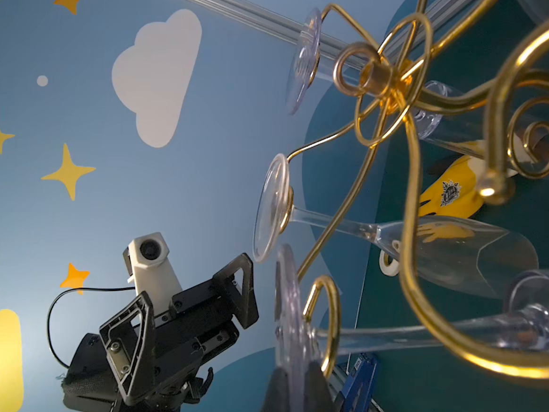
depth excess of the point at (223, 194) over the point at (493, 360): 0.685 meters
the point at (257, 326) distance from the point at (36, 94): 0.675 meters
the point at (379, 300) z-depth: 0.671 meters
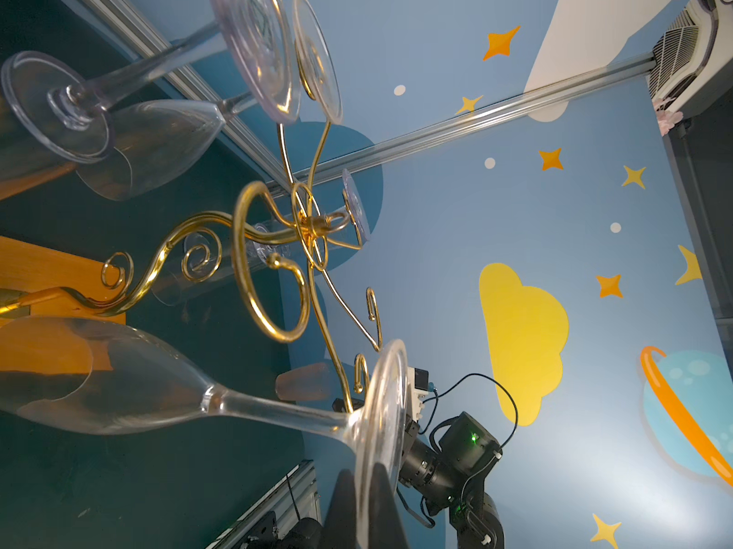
depth excess of the point at (669, 200) over the point at (87, 243): 0.300 meters
the point at (570, 276) distance from the point at (145, 492): 0.831 meters
the point at (570, 276) z-depth: 0.689 meters
